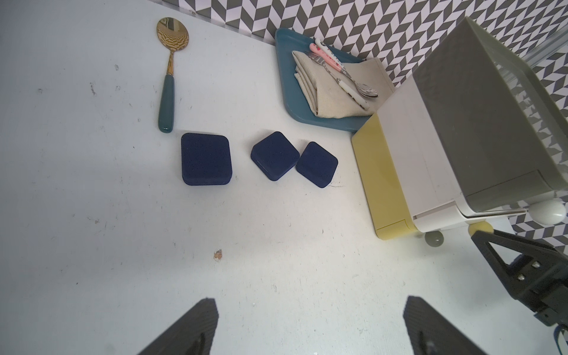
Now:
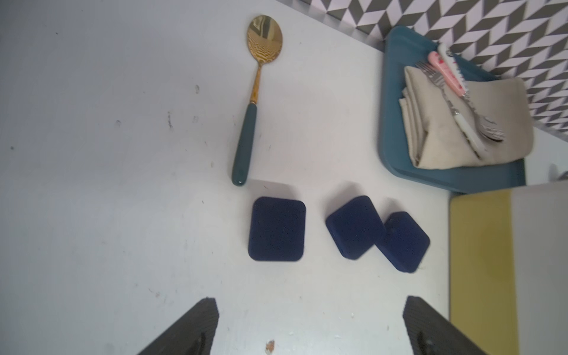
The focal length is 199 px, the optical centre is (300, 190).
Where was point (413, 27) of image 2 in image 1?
[292, 29]
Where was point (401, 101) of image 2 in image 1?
[296, 75]
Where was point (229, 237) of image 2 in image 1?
[163, 172]
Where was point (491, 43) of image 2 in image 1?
[348, 35]
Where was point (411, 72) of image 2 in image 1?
[297, 55]
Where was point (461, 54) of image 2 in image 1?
[333, 45]
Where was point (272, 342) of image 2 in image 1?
[219, 251]
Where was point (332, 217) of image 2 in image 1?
[254, 149]
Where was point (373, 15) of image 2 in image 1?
[261, 22]
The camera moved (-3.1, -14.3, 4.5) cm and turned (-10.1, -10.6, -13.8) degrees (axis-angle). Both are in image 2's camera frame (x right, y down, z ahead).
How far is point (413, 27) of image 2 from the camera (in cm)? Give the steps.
Match in image 1: (292, 29)
Lens distortion: small, but non-square pixels can throw off triangulation
Estimated depth ≈ 29.8 cm
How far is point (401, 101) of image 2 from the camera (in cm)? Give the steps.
Match in image 1: (296, 75)
Lens distortion: small, but non-square pixels can throw off triangulation
Estimated depth ≈ 29.2 cm
